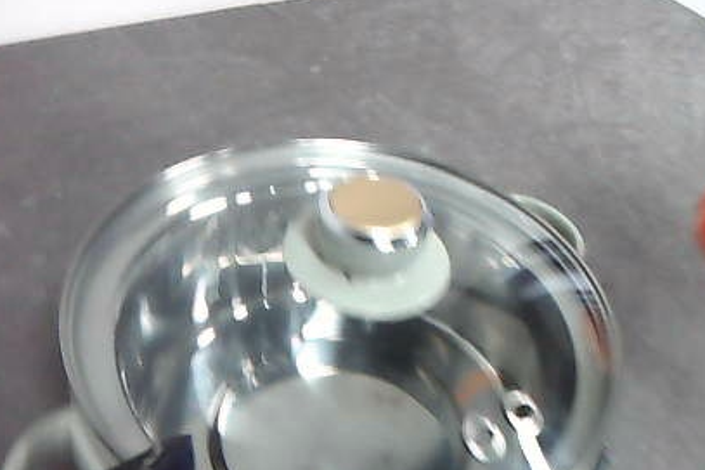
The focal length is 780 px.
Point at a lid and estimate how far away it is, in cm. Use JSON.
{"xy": [376, 349], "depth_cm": 47.1}
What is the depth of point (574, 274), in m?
0.409
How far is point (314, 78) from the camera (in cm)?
75.1
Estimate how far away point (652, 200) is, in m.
0.709
